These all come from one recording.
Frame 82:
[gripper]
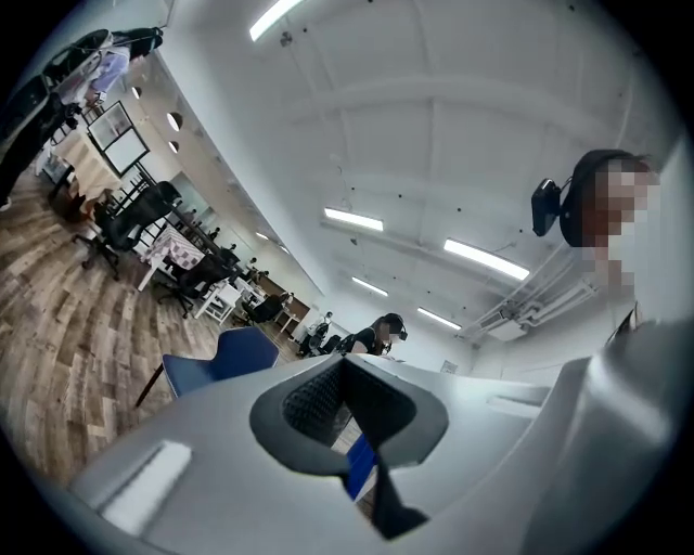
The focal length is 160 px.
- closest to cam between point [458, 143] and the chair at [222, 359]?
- the chair at [222, 359]
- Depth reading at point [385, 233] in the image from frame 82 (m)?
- 3.79 meters
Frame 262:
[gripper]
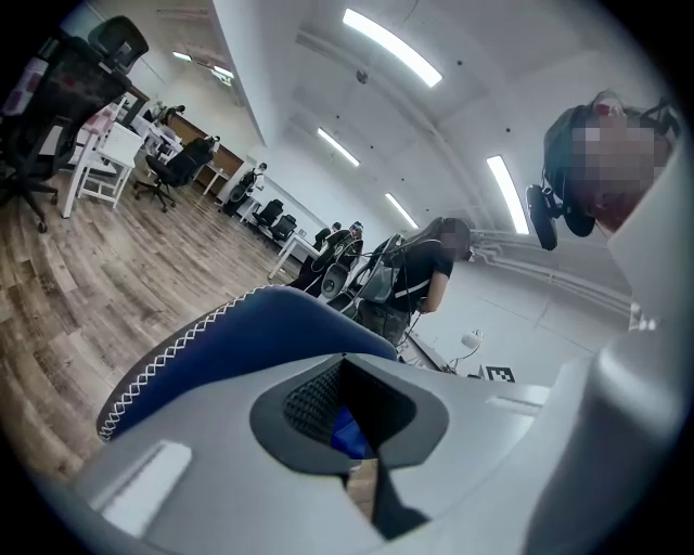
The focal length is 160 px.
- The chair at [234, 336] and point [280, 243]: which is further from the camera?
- point [280, 243]
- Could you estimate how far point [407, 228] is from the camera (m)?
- 5.35 meters
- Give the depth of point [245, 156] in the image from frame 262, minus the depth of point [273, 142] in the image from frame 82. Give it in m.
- 1.13 meters
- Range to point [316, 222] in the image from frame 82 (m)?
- 4.79 meters
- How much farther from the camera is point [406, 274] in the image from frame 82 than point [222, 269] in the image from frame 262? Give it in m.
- 2.80 meters
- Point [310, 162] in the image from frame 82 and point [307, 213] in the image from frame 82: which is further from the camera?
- point [307, 213] in the image from frame 82
